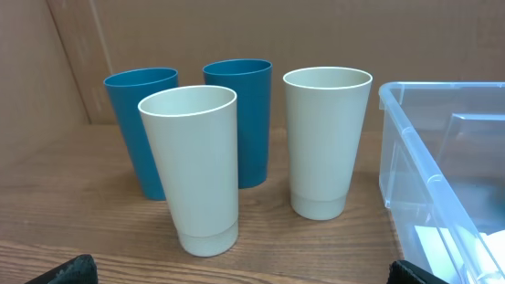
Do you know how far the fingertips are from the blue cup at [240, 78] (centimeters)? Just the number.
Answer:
29
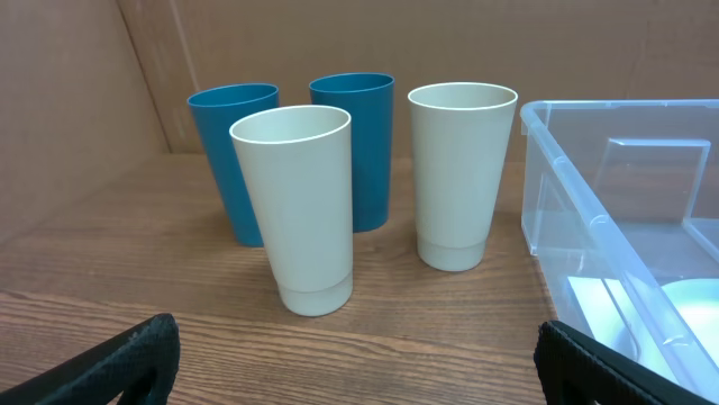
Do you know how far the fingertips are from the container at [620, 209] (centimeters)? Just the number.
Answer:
43
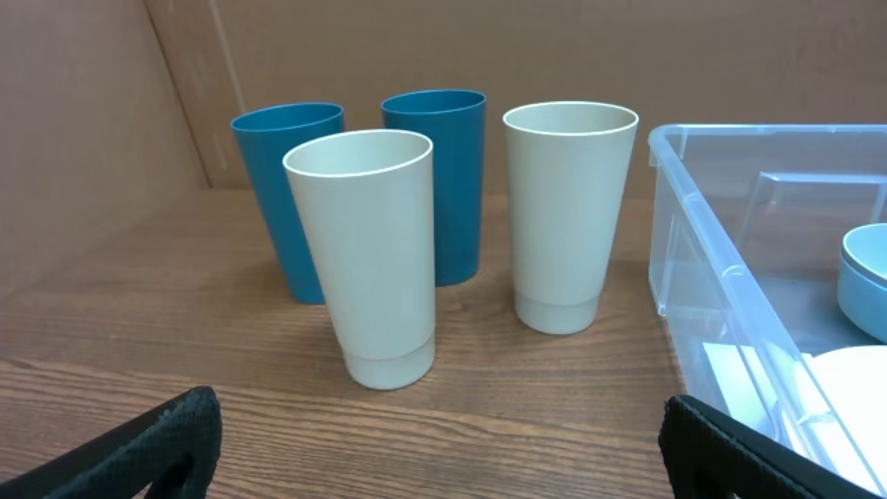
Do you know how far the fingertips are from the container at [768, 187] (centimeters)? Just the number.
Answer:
40
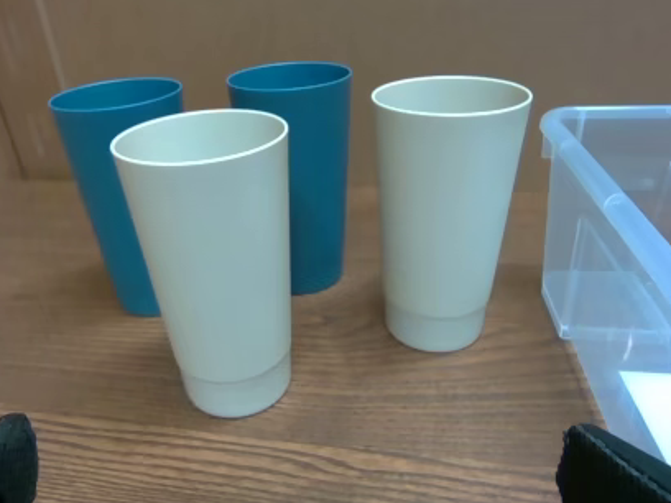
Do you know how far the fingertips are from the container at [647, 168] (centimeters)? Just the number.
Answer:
38
